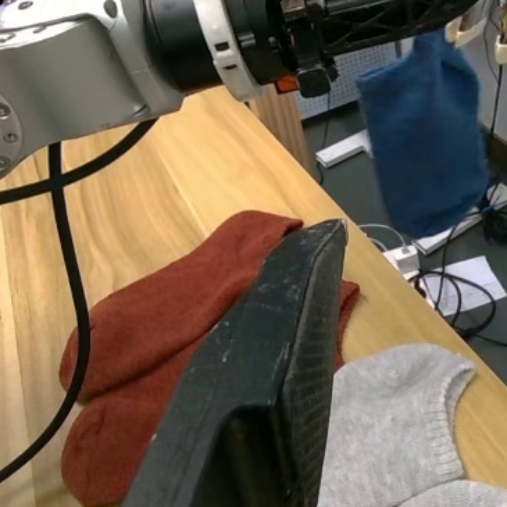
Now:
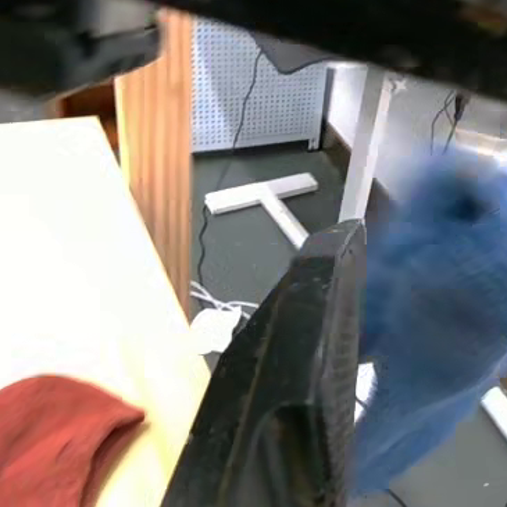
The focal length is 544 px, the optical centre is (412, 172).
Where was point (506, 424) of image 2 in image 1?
out of view
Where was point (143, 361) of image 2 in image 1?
[296, 201]
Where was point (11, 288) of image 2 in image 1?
[210, 181]
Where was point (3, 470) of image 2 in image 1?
[240, 250]
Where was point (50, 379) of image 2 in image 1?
[248, 213]
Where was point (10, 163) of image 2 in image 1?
[182, 120]
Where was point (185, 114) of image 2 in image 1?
hidden
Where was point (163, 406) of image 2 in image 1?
[313, 218]
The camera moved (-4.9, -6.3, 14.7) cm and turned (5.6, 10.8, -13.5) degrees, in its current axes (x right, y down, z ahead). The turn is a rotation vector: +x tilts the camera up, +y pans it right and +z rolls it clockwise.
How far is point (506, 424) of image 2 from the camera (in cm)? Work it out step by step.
Match in image 1: out of view, so can't triangulate
Estimated depth ~ 102.0 cm
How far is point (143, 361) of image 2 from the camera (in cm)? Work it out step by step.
Match in image 1: (296, 201)
Lens distortion: small
Without the rotation = (296, 201) rotated by (-5.6, -10.8, 13.5) degrees = (172, 215)
Shift in y = 215 - 361 = -146 px
Pixels from centre = 215 - 172 = 43 px
Depth = (focal length * move down - pixels from centre * move ahead) / shift = (544 * (-6.3) - 43 * 14.7) / (-146) = (-3427.2 - 632.1) / (-146) = -4059.3 / (-146) = 27.8 cm
